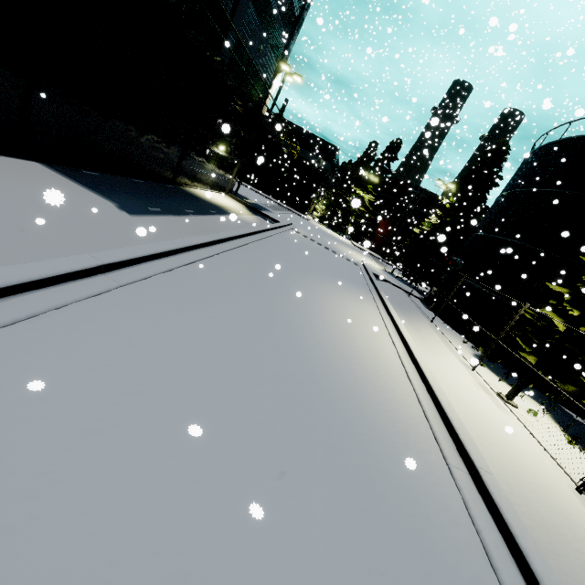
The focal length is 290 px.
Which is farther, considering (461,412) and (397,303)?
(397,303)

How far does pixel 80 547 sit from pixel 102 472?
55cm

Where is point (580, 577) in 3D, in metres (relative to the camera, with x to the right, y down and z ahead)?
(4.27, 4.21, 4.33)

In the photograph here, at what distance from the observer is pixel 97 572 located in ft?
6.58

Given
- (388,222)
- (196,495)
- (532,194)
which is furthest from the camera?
(388,222)

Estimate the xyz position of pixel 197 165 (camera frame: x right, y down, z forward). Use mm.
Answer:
(-5736, -7676, 17734)

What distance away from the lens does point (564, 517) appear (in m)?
5.26

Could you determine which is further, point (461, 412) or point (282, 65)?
point (282, 65)

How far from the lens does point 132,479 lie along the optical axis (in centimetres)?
261

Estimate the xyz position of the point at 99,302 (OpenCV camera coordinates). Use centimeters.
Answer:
(-299, 15, 452)

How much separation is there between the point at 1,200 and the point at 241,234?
764 cm

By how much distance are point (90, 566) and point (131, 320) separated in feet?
10.1

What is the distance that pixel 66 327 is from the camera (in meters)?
3.75

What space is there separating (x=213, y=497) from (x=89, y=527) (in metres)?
1.00

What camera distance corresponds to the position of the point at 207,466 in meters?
3.04

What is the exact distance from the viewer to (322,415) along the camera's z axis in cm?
468

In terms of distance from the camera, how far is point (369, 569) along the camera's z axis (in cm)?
291

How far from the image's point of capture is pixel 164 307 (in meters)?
5.25

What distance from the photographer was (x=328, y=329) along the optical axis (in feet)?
26.9

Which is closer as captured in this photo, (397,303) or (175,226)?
(175,226)

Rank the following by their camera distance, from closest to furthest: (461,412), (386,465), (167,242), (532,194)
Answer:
(386,465), (167,242), (461,412), (532,194)

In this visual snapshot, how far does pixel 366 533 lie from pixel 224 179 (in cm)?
2266

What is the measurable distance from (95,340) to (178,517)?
7.97 ft
